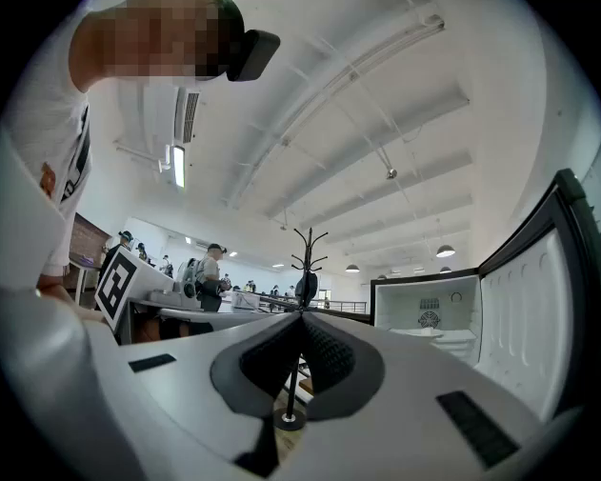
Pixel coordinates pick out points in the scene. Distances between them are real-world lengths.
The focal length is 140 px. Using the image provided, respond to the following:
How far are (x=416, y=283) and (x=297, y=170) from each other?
3690 mm

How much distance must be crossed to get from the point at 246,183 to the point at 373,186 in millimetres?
3556

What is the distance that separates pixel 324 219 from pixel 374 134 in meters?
3.364

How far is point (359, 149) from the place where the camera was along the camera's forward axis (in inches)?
106.26

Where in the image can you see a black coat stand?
[306, 251]

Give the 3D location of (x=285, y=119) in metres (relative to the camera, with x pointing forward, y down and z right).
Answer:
(2.073, -2.120, -0.267)

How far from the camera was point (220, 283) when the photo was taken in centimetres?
149.4

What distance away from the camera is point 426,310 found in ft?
1.804

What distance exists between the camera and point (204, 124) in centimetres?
220.0

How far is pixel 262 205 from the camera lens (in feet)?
16.936

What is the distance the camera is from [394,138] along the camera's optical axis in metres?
2.106

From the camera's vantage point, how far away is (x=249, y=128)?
2379 millimetres

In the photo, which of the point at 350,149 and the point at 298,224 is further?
the point at 298,224

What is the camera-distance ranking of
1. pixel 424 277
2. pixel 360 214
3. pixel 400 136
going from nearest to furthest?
pixel 424 277, pixel 400 136, pixel 360 214

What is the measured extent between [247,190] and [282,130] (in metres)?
2.121

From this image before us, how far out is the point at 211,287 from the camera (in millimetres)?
1464

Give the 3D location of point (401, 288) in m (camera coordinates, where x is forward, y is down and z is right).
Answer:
(0.553, 0.215, 0.453)

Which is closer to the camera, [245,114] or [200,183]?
[245,114]
